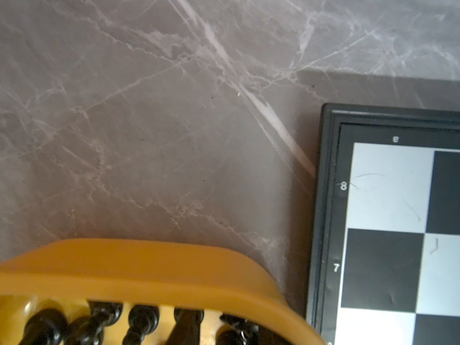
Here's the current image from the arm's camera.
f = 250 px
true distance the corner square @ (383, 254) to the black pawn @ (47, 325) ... 0.167m.
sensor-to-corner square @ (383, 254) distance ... 0.113m.
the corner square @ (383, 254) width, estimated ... 0.035m.
